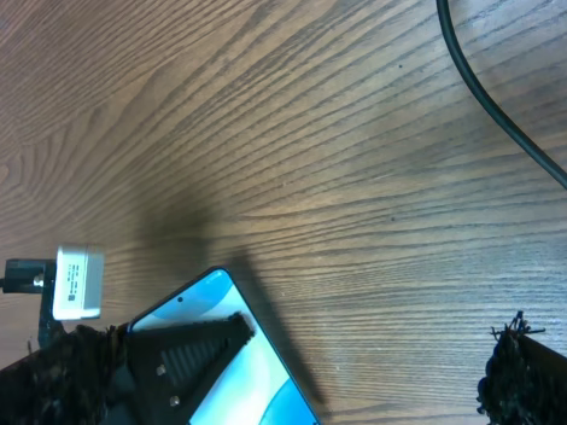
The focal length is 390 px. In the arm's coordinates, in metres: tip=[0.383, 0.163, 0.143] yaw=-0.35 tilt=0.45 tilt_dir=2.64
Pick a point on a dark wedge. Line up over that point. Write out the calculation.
Dark wedge: at (194, 345)
Where the gripper would land: (422, 182)
Gap right in the image ≈ -0.115 m
Gap up in the image ≈ -0.100 m
Image right, in the arm's axes = (cos(yaw), sin(yaw)) = (cos(-0.35), sin(-0.35)) = (0.939, -0.343)
Image up, in the arm's axes = (-sin(yaw), cos(yaw)) = (0.343, 0.939)
Move = gap right × image right + gap up × image up = -0.115 × (0.939, -0.343) + (-0.100) × (0.343, 0.939) = (-0.142, -0.054) m
Target = tip + move = (0.383, 0.163) + (-0.142, -0.054) = (0.241, 0.109) m
Length of the move = √((-0.142)² + (-0.054)²) = 0.152 m
Lined up to begin with (within 0.02 m)? 0.152 ≥ 0.02, so no
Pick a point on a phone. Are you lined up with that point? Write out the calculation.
Phone: at (255, 377)
Where the gripper would land: (422, 182)
Gap right in the image ≈ -0.093 m
Gap up in the image ≈ -0.146 m
Image right, in the arm's axes = (cos(yaw), sin(yaw)) = (cos(-0.35), sin(-0.35)) = (0.939, -0.343)
Image up, in the arm's axes = (-sin(yaw), cos(yaw)) = (0.343, 0.939)
Move = gap right × image right + gap up × image up = -0.093 × (0.939, -0.343) + (-0.146) × (0.343, 0.939) = (-0.137, -0.105) m
Target = tip + move = (0.383, 0.163) + (-0.137, -0.105) = (0.246, 0.058) m
Length of the move = √((-0.137)² + (-0.105)²) = 0.173 m
Lined up (within 0.02 m)? 0.173 ≥ 0.02, so no
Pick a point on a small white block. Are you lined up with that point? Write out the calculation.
Small white block: at (76, 284)
Where the gripper would land: (422, 182)
Gap right in the image ≈ -0.156 m
Gap up in the image ≈ -0.046 m
Image right, in the arm's axes = (cos(yaw), sin(yaw)) = (cos(-0.35), sin(-0.35)) = (0.939, -0.343)
Image up, in the arm's axes = (-sin(yaw), cos(yaw)) = (0.343, 0.939)
Move = gap right × image right + gap up × image up = -0.156 × (0.939, -0.343) + (-0.046) × (0.343, 0.939) = (-0.162, 0.010) m
Target = tip + move = (0.383, 0.163) + (-0.162, 0.010) = (0.221, 0.173) m
Length of the move = √((-0.162)² + 0.010²) = 0.162 m
Lined up (within 0.02 m)? 0.162 ≥ 0.02, so no
